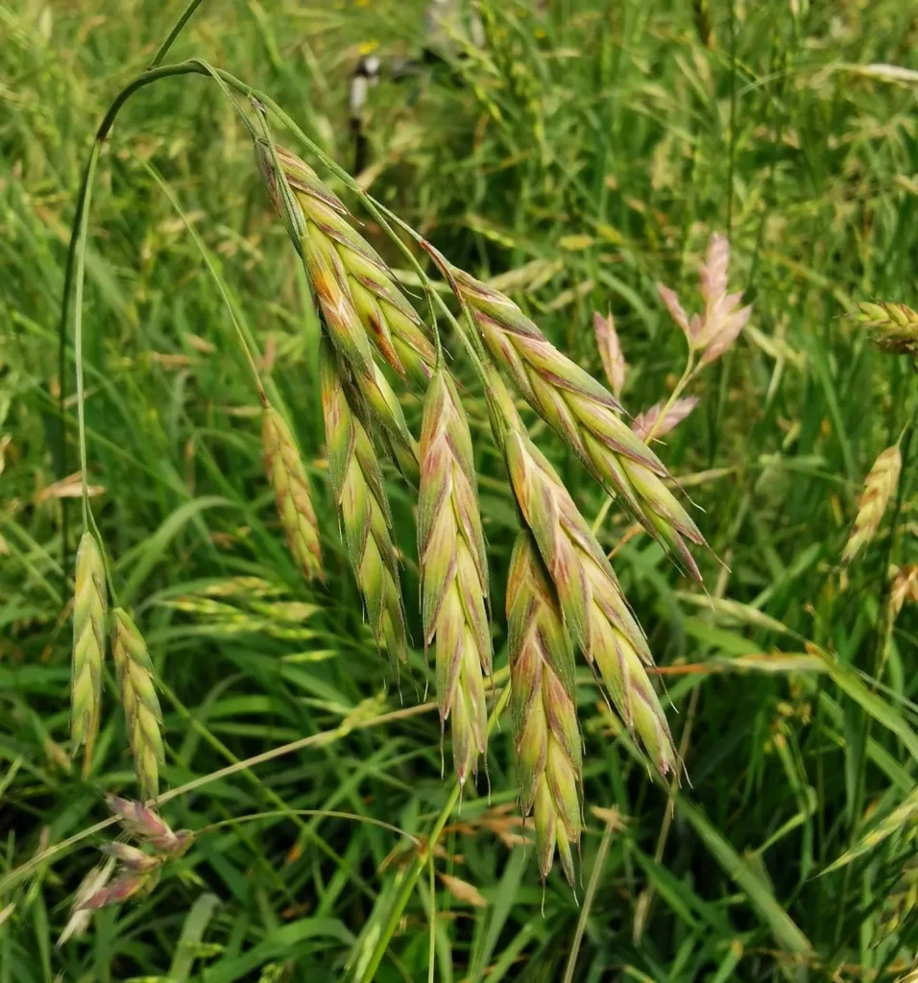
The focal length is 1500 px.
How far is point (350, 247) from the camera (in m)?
0.117
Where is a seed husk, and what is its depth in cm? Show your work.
Position in the image: (453, 572)
Opposite edges: (442, 369), (465, 779)
Size in pixels = sqrt((465 - 442)**2 + (779 - 369)**2) = 411 px
Real size ~ 3.0 cm
Depth = focal length * real size / size in pixels = 1500 * 3.0 / 411 = 10.9 cm
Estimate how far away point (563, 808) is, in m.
0.110
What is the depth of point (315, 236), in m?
0.116
